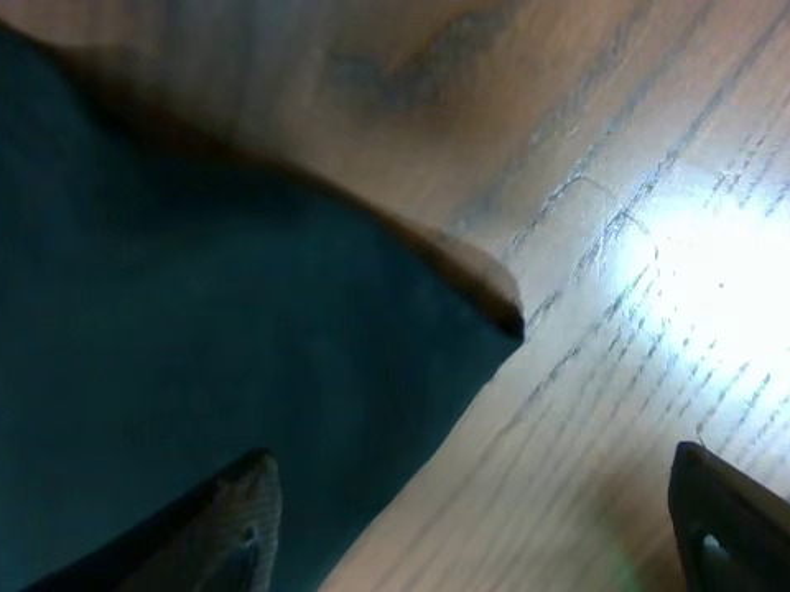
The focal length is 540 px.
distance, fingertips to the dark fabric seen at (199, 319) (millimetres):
105
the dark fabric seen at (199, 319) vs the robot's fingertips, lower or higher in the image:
higher
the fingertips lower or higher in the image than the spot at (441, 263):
lower
